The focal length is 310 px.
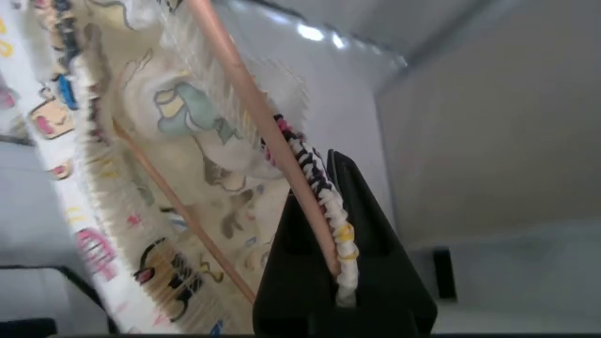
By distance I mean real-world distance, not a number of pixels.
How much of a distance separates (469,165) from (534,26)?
0.50m

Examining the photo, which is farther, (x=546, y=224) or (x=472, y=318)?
(x=472, y=318)

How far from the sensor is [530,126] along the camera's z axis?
97.2 cm

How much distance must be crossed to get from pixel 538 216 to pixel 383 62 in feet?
3.65

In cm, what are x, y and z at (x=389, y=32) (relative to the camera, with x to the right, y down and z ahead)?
(47.6, -70.6, 157.3)

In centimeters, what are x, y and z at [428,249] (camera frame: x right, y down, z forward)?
(53.5, 33.1, 123.3)

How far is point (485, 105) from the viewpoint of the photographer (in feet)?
3.62

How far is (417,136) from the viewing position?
53.19 inches

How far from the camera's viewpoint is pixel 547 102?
0.94m

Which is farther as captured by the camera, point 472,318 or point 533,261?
point 472,318

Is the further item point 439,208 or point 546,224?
point 439,208

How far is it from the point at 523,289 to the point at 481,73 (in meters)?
0.78

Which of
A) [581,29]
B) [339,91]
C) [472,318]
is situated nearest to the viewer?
[581,29]

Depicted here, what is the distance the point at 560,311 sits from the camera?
90.7 centimetres

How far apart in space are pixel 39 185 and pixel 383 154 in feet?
4.42

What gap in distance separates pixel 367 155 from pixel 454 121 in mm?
408

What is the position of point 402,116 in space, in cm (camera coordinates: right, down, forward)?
(49.6, -24.4, 144.0)

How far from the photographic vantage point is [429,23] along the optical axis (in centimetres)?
149.2

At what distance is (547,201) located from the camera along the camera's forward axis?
0.91 meters

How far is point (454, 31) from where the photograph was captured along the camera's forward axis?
4.879 feet

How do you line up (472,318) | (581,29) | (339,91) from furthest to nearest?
1. (339,91)
2. (472,318)
3. (581,29)

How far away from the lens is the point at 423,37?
157.6cm

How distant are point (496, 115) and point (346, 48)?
83.1 centimetres
